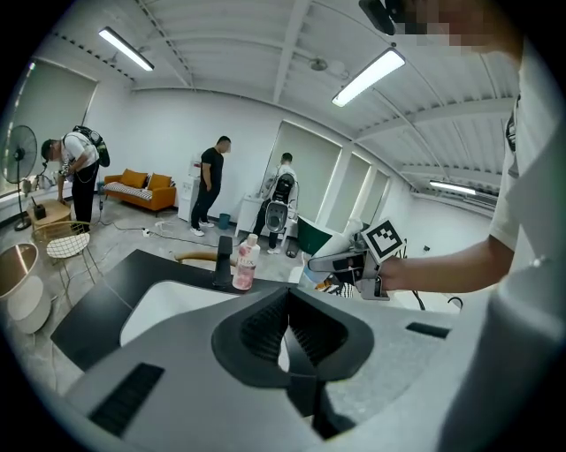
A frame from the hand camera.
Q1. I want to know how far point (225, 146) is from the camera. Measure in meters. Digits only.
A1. 1.840

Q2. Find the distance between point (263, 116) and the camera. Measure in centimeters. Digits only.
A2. 226.3

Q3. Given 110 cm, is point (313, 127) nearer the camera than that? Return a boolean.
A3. false

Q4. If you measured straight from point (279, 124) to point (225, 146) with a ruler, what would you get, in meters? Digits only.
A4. 1.275

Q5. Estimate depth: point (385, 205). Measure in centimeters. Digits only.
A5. 323.4

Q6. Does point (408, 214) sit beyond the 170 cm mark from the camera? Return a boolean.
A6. true

